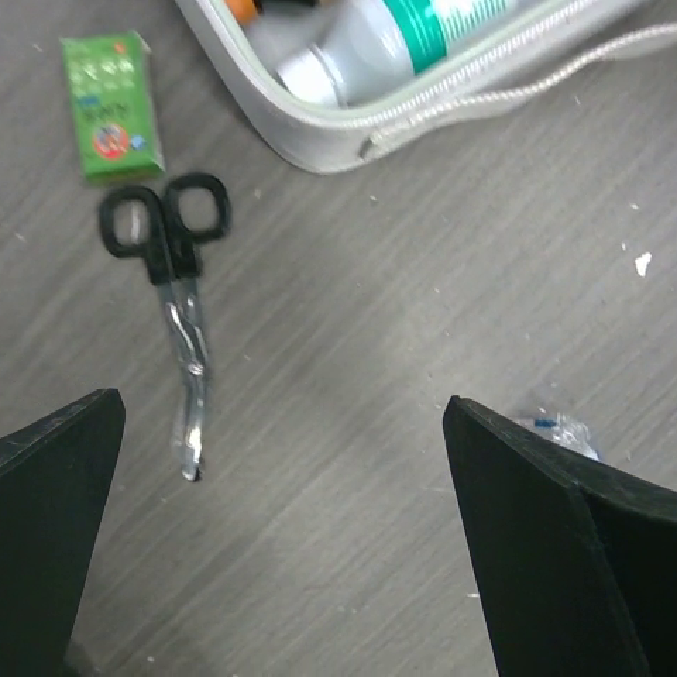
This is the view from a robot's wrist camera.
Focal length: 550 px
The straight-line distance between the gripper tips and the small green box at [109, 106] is 6.5 inches.
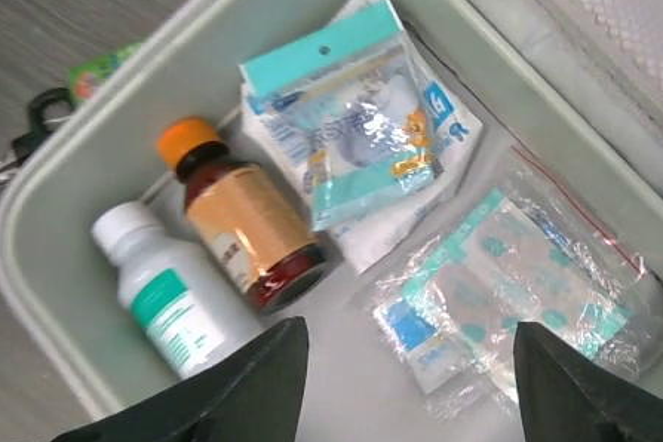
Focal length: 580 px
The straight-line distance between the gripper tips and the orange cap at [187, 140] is 7.3 inches.
